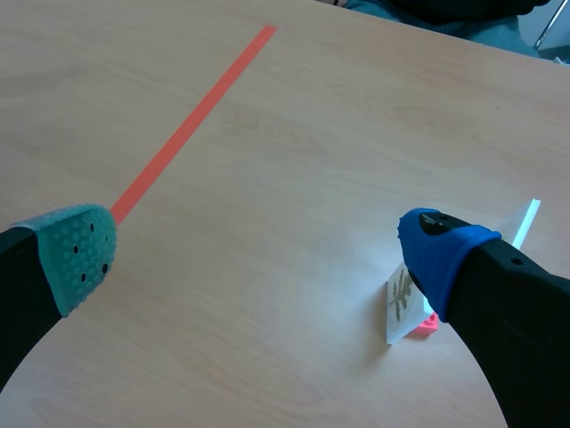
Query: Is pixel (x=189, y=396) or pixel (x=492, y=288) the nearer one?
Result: pixel (x=492, y=288)
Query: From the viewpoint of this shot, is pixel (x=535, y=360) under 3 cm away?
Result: no
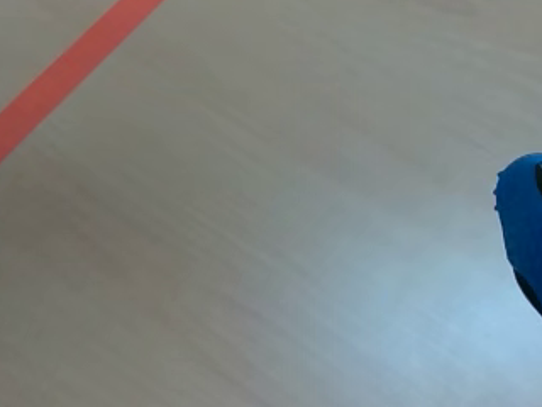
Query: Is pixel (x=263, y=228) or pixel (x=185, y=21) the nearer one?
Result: pixel (x=263, y=228)
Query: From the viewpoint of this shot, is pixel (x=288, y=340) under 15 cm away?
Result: no
